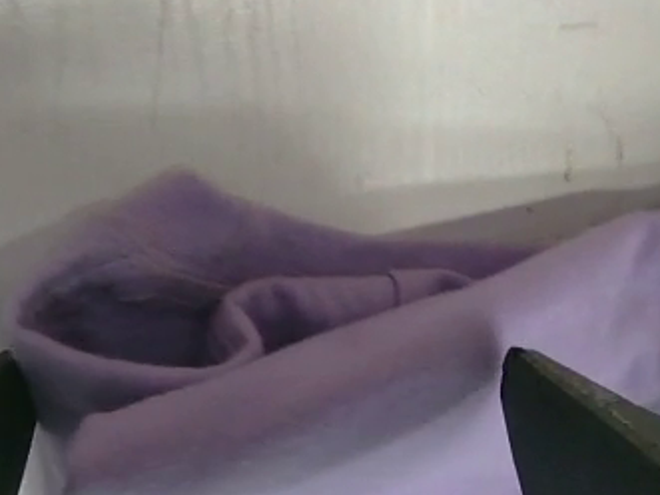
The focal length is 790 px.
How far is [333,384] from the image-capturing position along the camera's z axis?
0.14m

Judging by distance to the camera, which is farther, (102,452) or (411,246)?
(411,246)

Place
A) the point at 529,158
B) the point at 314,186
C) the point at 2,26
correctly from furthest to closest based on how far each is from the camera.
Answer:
the point at 529,158 → the point at 314,186 → the point at 2,26

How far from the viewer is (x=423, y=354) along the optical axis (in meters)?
0.15

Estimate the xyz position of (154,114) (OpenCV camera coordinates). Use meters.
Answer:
(-0.032, -0.024, 0.139)

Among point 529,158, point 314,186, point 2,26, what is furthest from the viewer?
point 529,158

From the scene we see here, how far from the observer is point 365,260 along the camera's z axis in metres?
0.16

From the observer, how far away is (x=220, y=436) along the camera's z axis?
130mm

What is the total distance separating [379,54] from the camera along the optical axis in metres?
0.15

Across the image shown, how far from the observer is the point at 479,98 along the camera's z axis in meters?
0.17

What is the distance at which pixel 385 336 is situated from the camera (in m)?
0.15

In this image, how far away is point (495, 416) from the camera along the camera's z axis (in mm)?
165

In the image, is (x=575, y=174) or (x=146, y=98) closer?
(x=146, y=98)

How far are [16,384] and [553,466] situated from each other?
9.1 cm

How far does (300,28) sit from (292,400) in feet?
0.22

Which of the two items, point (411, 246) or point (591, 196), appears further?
point (591, 196)

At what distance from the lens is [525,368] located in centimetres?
13.7

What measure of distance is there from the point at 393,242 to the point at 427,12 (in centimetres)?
4.6

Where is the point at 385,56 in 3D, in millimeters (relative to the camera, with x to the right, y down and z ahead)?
(11, -37, 155)

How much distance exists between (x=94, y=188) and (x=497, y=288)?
0.267ft

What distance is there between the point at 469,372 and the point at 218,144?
0.07 meters

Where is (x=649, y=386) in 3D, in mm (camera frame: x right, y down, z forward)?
(82, 36, 206)

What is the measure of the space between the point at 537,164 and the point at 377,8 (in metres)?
0.06
